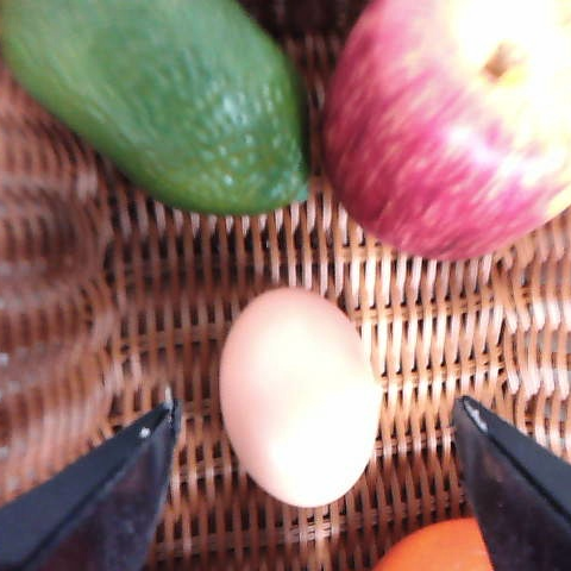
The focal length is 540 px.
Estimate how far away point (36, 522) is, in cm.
7.7
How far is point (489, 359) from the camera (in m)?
0.187
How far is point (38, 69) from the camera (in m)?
0.116
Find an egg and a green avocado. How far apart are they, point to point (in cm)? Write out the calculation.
Egg: pixel (297, 396), depth ≈ 13.8 cm
Green avocado: pixel (163, 102), depth ≈ 11.6 cm
Offset in the image plane ≈ 7.3 cm
Depth offset = 13.8 − 11.6 = 2.2 cm
Distance = √(offset in the image plane² + depth offset²) = √(7.3² + 2.2²) = 7.6 cm
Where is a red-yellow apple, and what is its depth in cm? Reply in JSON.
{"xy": [474, 119], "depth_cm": 10.9}
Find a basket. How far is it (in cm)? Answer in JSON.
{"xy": [33, 297], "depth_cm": 13.6}
